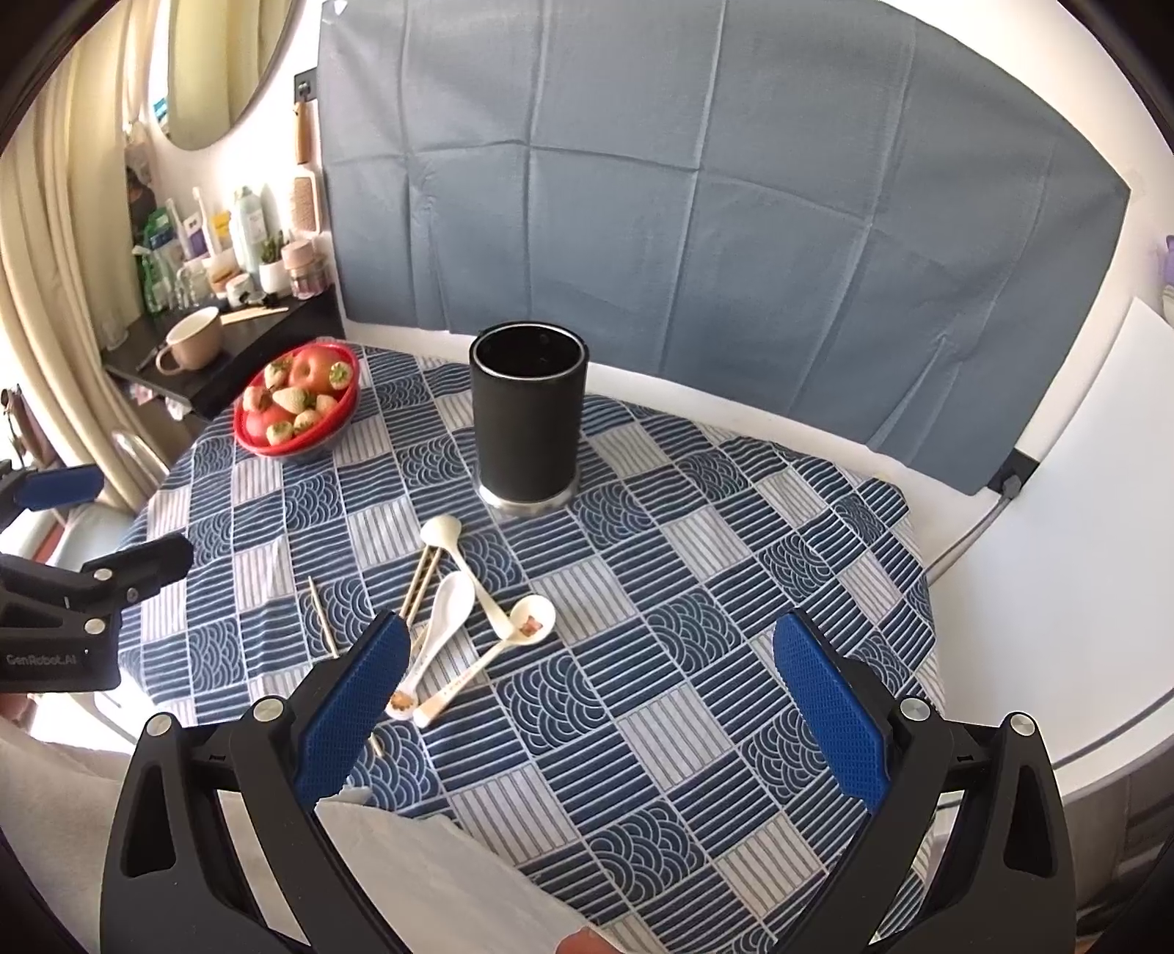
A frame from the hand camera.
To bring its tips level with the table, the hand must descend 247 millimeters.
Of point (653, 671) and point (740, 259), point (740, 259) is higher.
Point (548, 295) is 101 millimeters above the table.
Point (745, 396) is 23 millimeters above the table.
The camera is 368 millimeters above the table.
